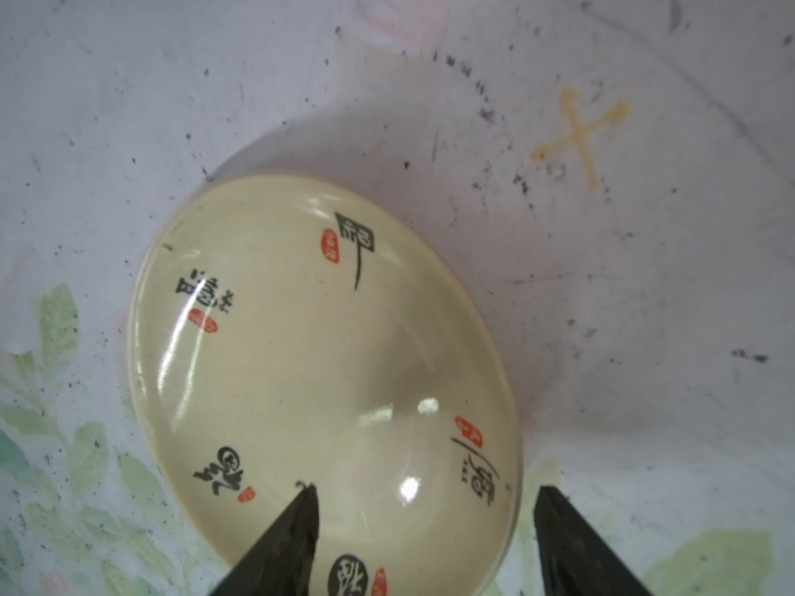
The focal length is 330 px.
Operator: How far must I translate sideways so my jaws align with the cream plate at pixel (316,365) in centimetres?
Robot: left by 4.1
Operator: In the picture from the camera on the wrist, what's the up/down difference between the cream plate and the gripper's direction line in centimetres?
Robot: up by 1.5
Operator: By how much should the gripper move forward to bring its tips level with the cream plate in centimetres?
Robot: 4.4
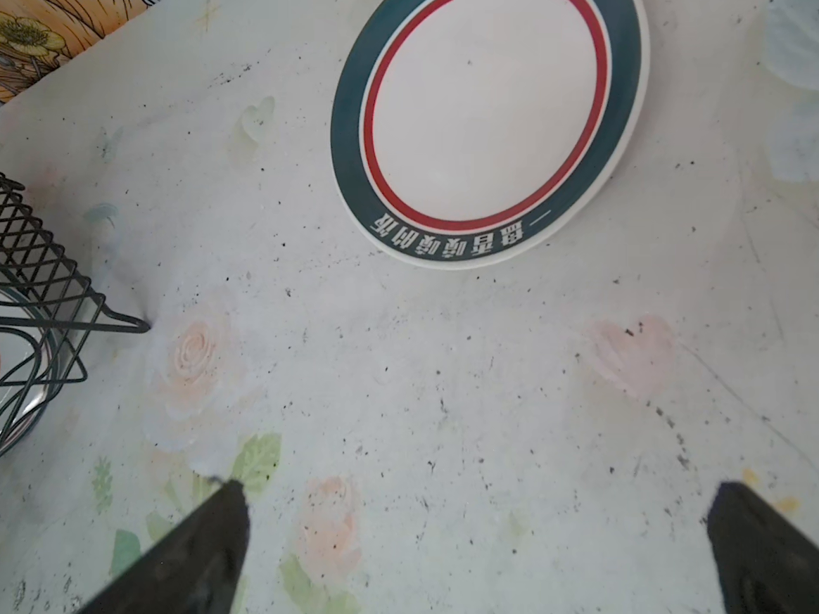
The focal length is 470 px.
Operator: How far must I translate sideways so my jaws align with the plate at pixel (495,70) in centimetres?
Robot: right by 1.2
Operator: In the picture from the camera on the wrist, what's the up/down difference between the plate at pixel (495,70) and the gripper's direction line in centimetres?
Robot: up by 4.9
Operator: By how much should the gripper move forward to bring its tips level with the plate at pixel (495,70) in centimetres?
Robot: 20.8
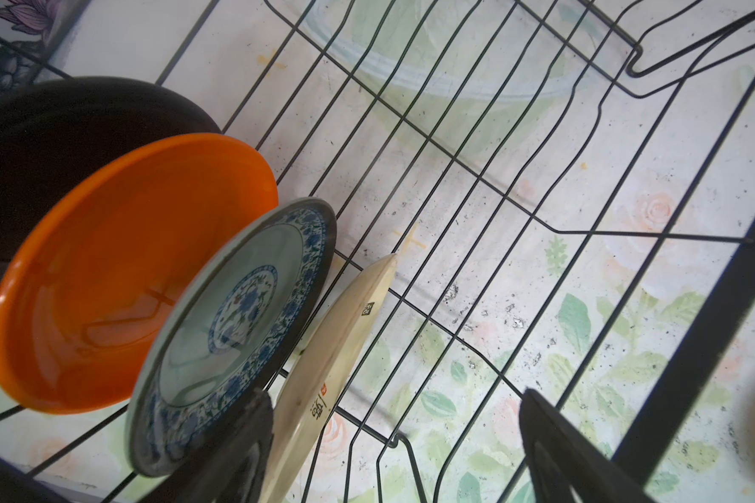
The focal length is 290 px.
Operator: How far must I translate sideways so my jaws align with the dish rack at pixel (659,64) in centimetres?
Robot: right by 25.5
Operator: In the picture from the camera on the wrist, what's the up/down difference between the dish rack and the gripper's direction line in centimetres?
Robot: up by 11.0
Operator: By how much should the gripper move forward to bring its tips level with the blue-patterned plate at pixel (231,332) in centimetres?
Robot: 6.7
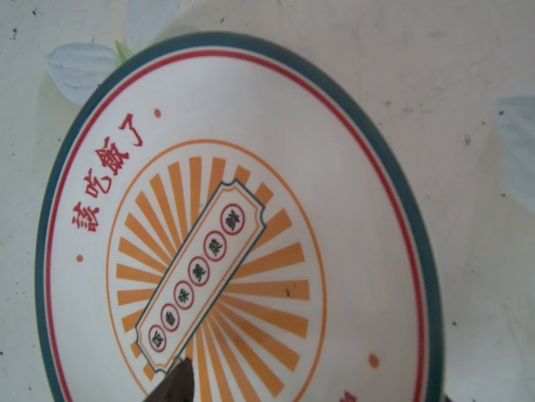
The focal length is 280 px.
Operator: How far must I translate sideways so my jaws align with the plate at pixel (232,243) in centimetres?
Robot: left by 2.5
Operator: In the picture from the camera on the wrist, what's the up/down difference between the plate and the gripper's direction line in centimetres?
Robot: up by 2.5
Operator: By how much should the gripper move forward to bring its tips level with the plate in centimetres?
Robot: 4.0
